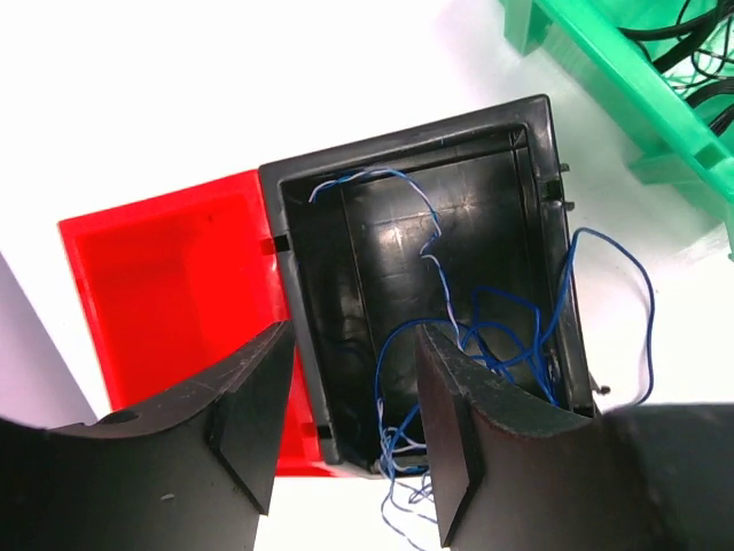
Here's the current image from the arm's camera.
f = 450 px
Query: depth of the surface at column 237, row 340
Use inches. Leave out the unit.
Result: 11.6
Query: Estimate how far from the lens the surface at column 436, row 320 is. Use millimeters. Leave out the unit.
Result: 259
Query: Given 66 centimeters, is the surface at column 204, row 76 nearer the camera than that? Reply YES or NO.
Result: YES.
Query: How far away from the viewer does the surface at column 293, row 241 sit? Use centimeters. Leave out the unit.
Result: 19.8
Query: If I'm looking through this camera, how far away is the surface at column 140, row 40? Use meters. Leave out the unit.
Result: 0.288
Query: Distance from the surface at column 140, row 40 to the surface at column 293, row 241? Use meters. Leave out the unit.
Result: 0.201
